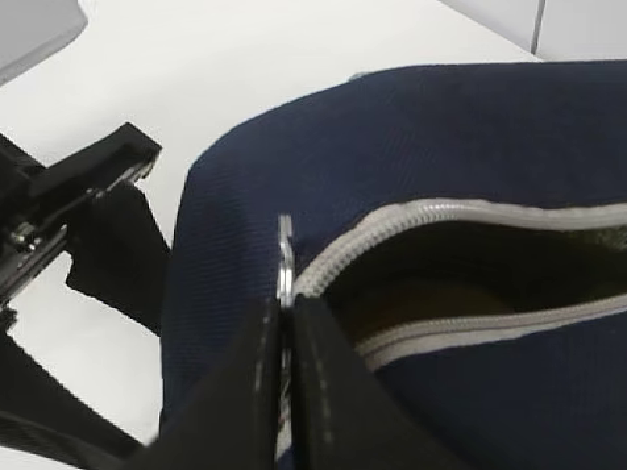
<question>Depth-wise, which is further back, pixel 79,320 or pixel 83,130?
A. pixel 83,130
B. pixel 79,320</question>
<answer>A</answer>
<question>Can you tell me which is farther away, pixel 227,369 or pixel 95,396?
A. pixel 95,396
B. pixel 227,369</question>
<answer>A</answer>
<question>How far is pixel 335,417 from where the picture was taken?
A. 11.9 cm
B. 5.4 cm
C. 8.0 cm
D. 3.7 cm</question>
<answer>C</answer>
<question>If you measured straight from pixel 526,24 to pixel 358,390 with a ruler, what would you get?
A. 53.6 cm
B. 33.3 cm</question>
<answer>A</answer>
<question>Camera distance of pixel 358,390?
A. 22.8 cm
B. 8.7 cm
C. 14.1 cm
D. 37.1 cm</question>
<answer>B</answer>
<question>How far away does pixel 526,24 sit from the point where this was shot?
A. 55.2 cm
B. 26.4 cm</question>
<answer>A</answer>
<question>If I drew a straight line from pixel 335,417 to pixel 79,320, how long would it be?
A. 40.2 cm
B. 87.3 cm</question>
<answer>A</answer>
<question>distance pixel 83,130 and pixel 95,396
A. 27.4 cm
B. 12.5 cm
C. 5.7 cm
D. 2.6 cm</question>
<answer>A</answer>
